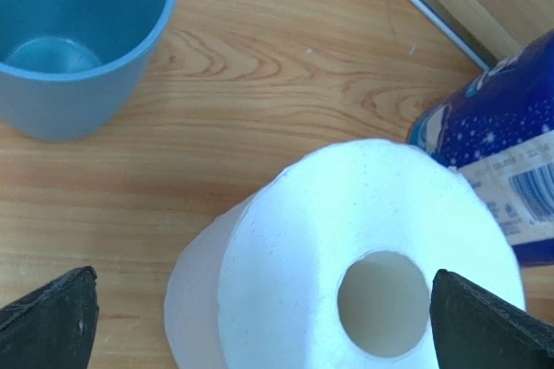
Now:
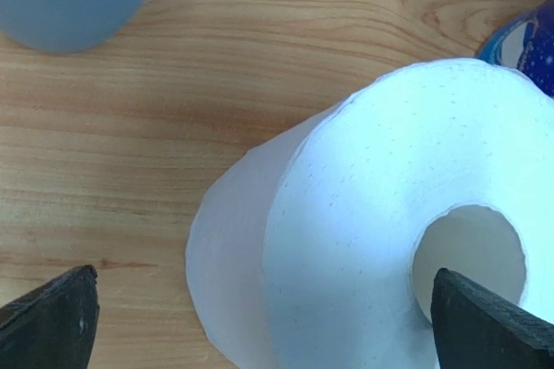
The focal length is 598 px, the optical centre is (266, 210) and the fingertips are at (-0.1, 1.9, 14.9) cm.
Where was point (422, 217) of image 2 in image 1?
[343, 261]
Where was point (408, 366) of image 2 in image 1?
out of view
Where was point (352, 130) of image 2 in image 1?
[286, 195]
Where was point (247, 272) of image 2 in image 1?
[208, 310]
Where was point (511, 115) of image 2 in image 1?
[411, 180]
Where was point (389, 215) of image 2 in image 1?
[317, 260]
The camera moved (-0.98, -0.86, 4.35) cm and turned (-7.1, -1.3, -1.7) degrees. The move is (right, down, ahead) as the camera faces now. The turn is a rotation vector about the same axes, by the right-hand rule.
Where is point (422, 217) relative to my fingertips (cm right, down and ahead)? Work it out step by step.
In image 1: (343, 261)
Lens distortion: small
With the camera's turn undone = (343, 261) rotated by (7.1, 1.3, 1.7) degrees = (356, 189)
Parallax in x = 356 - 422 = -66 px
Pixels from centre = 356 - 266 = 90 px
Depth = (focal length * move right - pixels from centre * move ahead) / parallax = (598 * (-0.98) - 90 * 4.35) / (-66) = (-586.04 - 391.5) / (-66) = -977.54 / (-66) = 14.8 cm
Right of the camera = (x - centre x) * depth / focal length = (422 - 266) * 14.8 / 598 = 3.9 cm
Down from the camera = (y - centre y) * depth / focal length = (217 - 210) * 14.8 / 598 = 0.2 cm
Offset = (right, down, depth) - fingertips = (3.9, 0.2, 14.8) - (-0.1, 1.9, 14.9) = (4.0, -1.7, -0.1) cm
Between the fingers? maybe
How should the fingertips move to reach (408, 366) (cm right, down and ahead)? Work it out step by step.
In image 1: out of view, so can't triangulate
Depth ~ 14.7 cm
Right of the camera = (x - centre x) * depth / focal length = (408 - 266) * 14.7 / 598 = 3.5 cm
Down from the camera = (y - centre y) * depth / focal length = (366 - 210) * 14.7 / 598 = 3.8 cm
Offset = (right, down, depth) - fingertips = (3.5, 3.8, 14.7) - (-0.1, 1.9, 14.9) = (3.6, 1.9, -0.2) cm
Between the fingers? maybe
